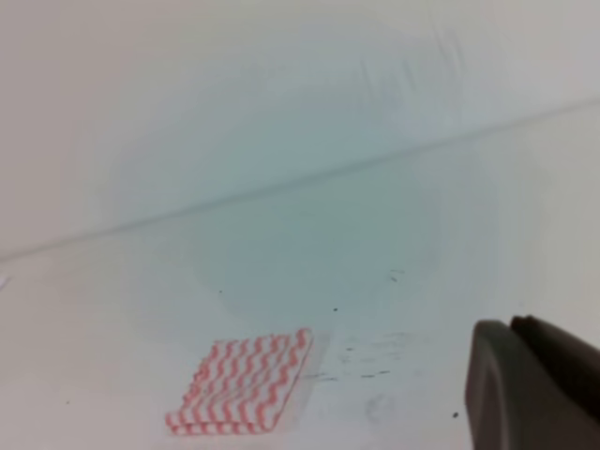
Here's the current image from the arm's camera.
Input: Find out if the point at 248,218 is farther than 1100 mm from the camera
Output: No
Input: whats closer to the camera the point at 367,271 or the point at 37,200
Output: Should be the point at 367,271.
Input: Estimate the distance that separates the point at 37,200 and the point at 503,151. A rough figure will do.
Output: Approximately 507 mm.
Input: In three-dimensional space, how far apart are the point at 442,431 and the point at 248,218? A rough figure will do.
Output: That's roughly 335 mm.
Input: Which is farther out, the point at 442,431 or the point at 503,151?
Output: It would be the point at 503,151.
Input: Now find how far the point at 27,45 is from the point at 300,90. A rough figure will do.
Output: Around 269 mm.
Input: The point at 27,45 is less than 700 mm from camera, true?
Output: Yes
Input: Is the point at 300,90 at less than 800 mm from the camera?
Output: Yes
